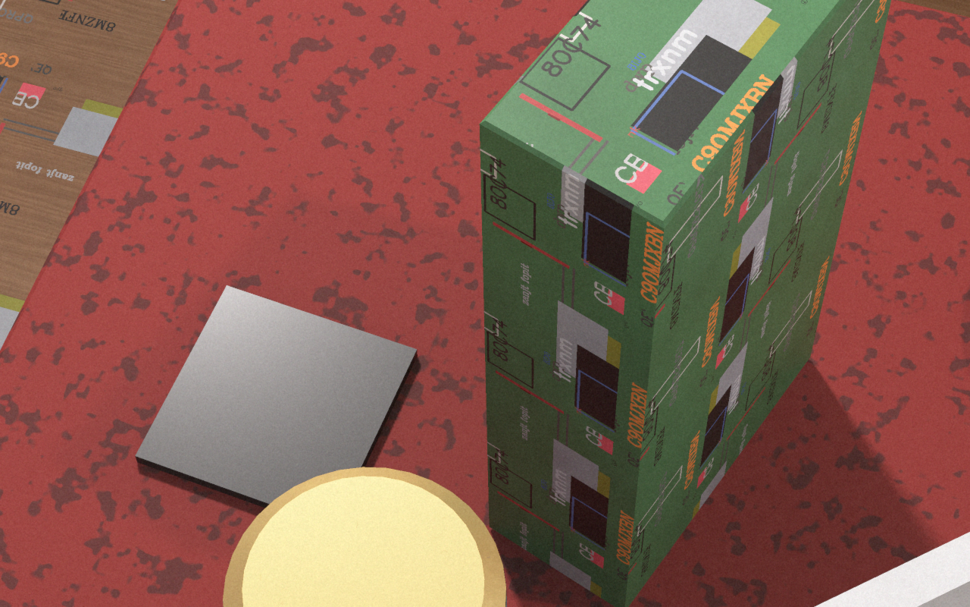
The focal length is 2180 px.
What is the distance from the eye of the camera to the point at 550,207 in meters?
0.417

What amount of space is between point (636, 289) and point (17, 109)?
1319 millimetres

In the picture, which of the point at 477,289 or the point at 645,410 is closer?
the point at 645,410

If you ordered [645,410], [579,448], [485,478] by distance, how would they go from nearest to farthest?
[645,410], [579,448], [485,478]

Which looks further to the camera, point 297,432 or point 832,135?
point 297,432

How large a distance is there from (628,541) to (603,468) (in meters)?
0.029

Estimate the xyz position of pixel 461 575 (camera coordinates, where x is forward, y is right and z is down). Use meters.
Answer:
(0.405, -0.004, 0.050)

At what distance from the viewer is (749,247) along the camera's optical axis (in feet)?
1.512

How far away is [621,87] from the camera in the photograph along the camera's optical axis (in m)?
0.414

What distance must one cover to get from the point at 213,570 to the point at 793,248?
0.170 metres

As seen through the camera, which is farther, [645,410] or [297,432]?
[297,432]

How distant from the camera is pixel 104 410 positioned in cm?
57.8

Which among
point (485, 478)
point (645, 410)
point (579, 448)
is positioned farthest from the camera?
point (485, 478)

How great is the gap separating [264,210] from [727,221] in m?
0.209

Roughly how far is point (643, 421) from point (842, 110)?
0.263ft

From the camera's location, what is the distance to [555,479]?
0.510 meters

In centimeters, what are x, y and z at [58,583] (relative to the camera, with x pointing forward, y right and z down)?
(55.2, -10.8, 7.1)

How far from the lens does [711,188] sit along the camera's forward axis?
0.411 metres

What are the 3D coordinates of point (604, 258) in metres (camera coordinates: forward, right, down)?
(0.419, 0.023, -0.009)

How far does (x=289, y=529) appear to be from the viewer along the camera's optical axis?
410mm

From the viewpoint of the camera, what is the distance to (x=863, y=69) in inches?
18.39

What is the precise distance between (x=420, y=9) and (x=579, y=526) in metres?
0.193

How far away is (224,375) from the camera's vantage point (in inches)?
22.78
